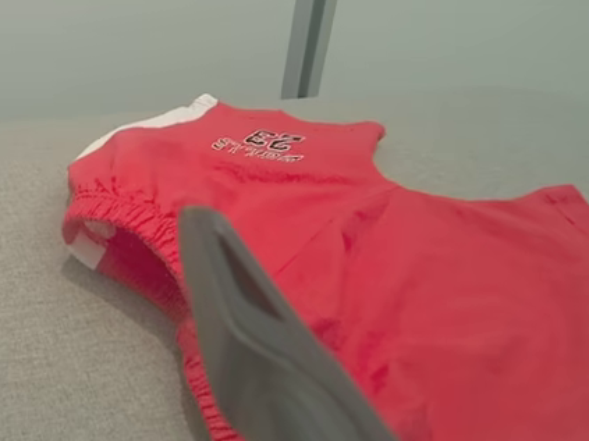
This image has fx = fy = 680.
**Question:** What's the distance to the spot at x=231, y=28 from the camera position?
**Answer:** Around 91.8 cm.

**Question:** I'd like the distance from the camera to the spot at x=359, y=38.
**Answer:** Around 103.6 cm.

**Question:** how far the shorts seen at x=488, y=345 from the spot at x=187, y=66
**Answer:** Around 65.9 cm.

**Question:** Estimate the distance between the camera and the shorts seen at x=488, y=345.
**Answer:** Around 34.3 cm.

**Question:** What distance separates the spot at x=187, y=66 from the camera?
**Answer:** Around 91.0 cm.

**Question:** Quick one: depth of the spot at x=414, y=337?
**Answer:** Around 33.3 cm.

**Question:** I'd like the distance from the camera to the spot at x=75, y=201.
**Answer:** Around 31.6 cm.

**Question:** quick q: the spot at x=495, y=132 farther from cam than the spot at x=203, y=425? Reply YES or NO.
**Answer:** YES.

